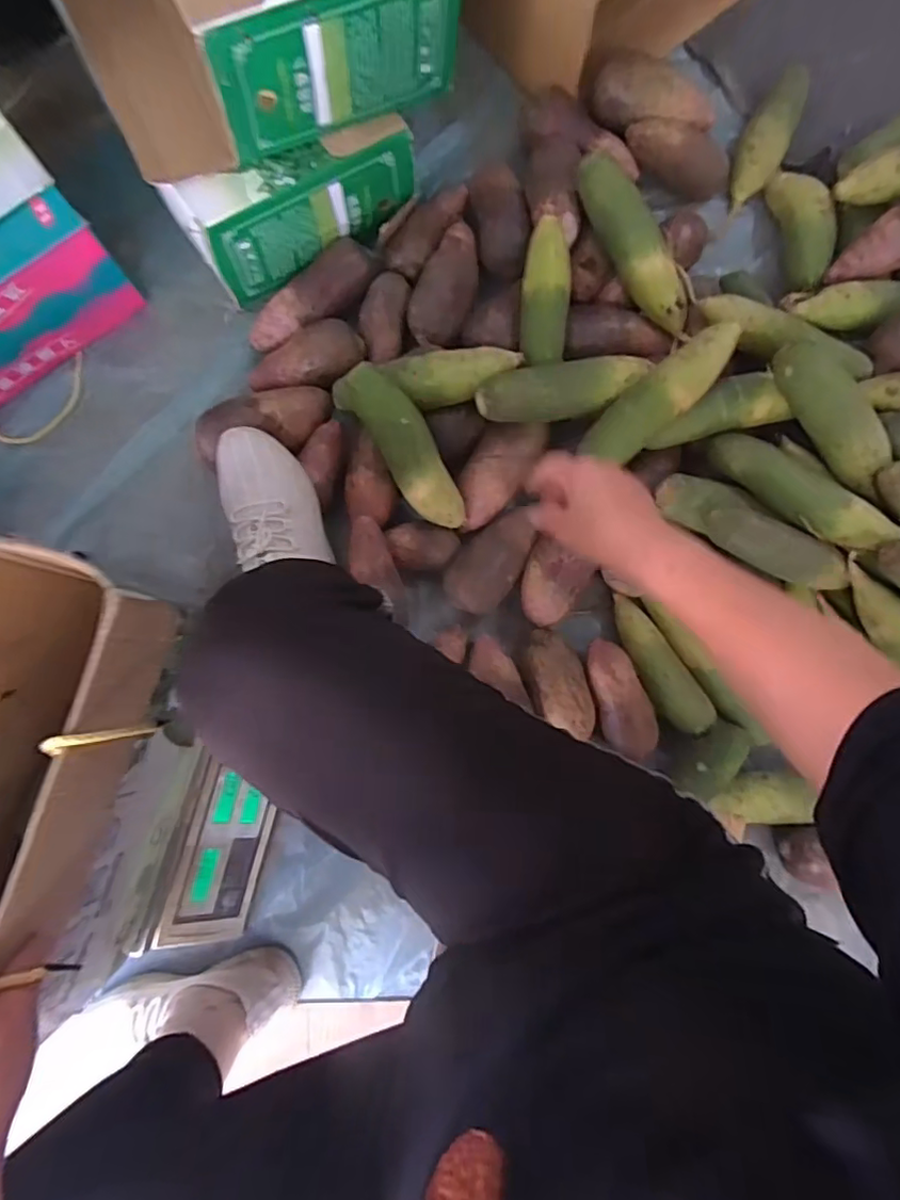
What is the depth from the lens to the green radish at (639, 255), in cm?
69.0
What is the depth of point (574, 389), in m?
0.646
